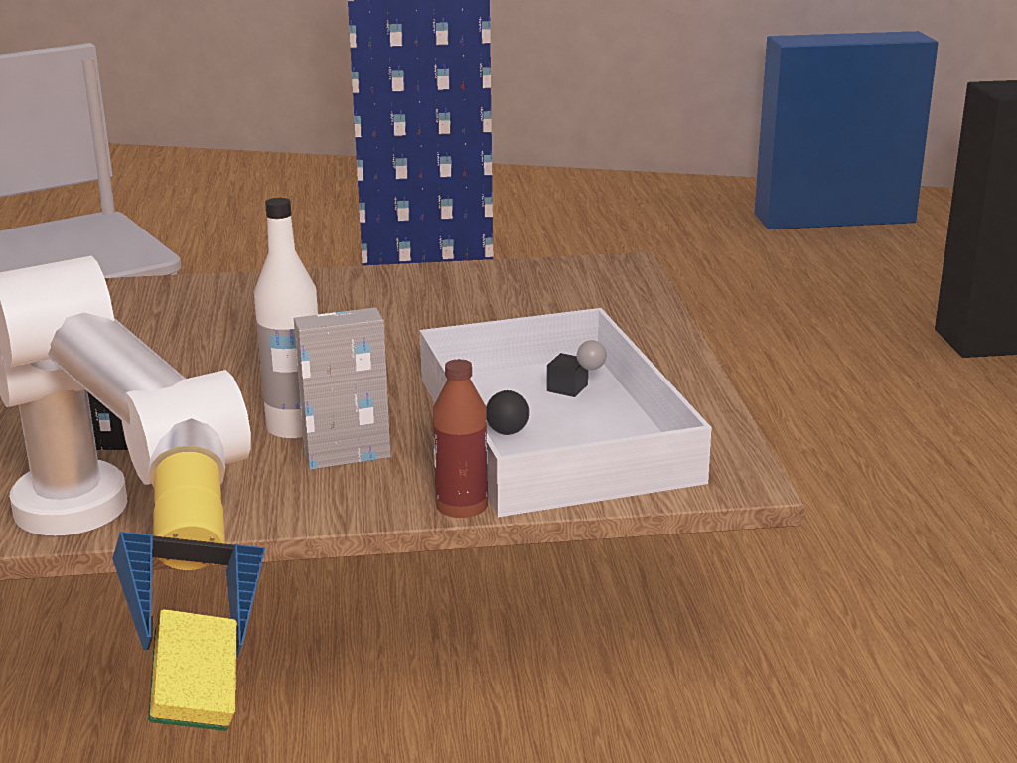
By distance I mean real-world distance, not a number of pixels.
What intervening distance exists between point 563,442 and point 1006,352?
2233mm

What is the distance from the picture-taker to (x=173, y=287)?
2256mm

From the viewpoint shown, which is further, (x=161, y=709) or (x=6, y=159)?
(x=6, y=159)

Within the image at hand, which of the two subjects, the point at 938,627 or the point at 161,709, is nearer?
the point at 161,709

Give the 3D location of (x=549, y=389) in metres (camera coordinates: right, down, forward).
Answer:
(0.055, 0.011, 1.892)

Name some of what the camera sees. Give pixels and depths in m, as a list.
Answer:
- box [343,386]: 1.680 m
- sponge [194,671]: 1.197 m

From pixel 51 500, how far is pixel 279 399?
312 mm

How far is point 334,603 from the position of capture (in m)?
2.65

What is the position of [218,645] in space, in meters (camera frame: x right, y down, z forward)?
(-0.252, 0.230, 1.229)

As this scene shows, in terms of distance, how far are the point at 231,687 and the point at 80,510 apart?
457mm

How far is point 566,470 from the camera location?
1.61 m

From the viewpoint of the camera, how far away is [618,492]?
5.393ft

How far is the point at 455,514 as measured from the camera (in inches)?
63.31

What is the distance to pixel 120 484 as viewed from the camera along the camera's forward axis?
63.67 inches

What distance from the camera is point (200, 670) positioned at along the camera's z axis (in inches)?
47.26

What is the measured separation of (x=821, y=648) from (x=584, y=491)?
106.5 cm

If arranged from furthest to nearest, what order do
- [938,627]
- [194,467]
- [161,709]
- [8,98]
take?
[8,98] → [938,627] → [194,467] → [161,709]

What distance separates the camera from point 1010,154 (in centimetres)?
339.9
